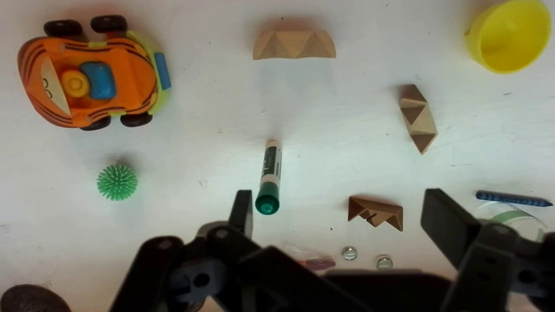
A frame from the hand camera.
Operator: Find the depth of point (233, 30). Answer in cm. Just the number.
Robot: 29.1
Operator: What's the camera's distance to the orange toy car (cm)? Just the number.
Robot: 26.1
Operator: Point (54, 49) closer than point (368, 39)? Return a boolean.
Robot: true
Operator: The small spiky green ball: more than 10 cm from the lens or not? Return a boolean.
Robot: true
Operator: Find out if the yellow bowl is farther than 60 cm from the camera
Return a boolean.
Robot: false
